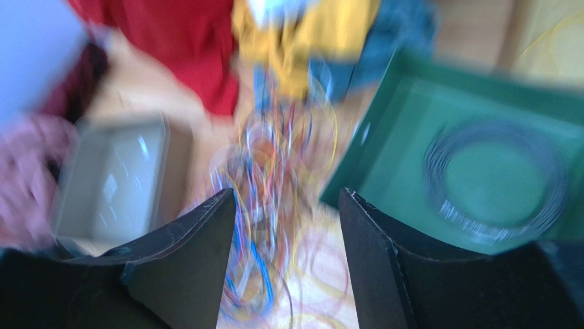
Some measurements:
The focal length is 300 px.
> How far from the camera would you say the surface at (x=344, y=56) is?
29.5cm
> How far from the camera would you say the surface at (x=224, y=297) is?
36.1cm
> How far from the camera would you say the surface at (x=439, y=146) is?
31.6cm
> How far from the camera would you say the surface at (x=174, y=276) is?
7.2cm
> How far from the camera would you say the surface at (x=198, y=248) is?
9.1cm
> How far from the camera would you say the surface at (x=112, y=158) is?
50.4cm
